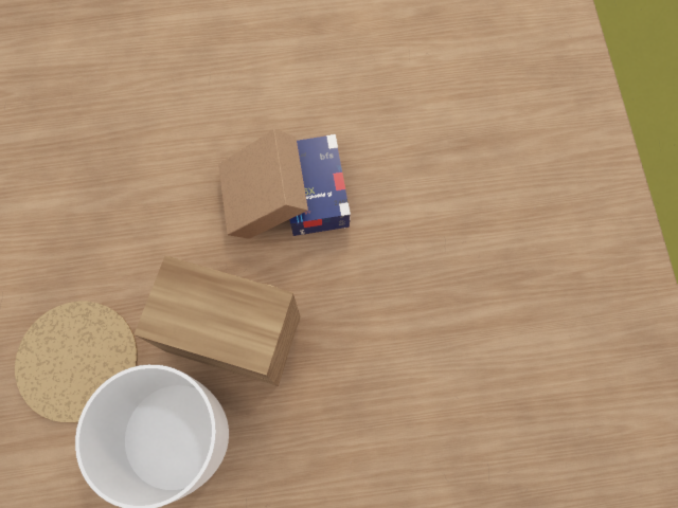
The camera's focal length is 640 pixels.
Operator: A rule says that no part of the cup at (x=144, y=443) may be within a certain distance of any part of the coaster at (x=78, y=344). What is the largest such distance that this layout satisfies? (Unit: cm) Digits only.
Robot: 1.3
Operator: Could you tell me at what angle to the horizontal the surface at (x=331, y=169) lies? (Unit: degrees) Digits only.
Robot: 0
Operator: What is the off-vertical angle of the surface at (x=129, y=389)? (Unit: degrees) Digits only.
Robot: 3
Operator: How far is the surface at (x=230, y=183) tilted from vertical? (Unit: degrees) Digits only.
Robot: 49
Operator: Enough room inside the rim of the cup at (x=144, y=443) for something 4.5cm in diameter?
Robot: Yes.
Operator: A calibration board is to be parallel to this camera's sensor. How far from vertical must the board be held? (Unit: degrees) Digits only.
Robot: 73
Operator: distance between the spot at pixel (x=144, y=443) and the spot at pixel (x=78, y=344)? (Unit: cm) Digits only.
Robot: 9.7
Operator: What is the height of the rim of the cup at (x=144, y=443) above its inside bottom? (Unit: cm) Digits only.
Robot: 7.9
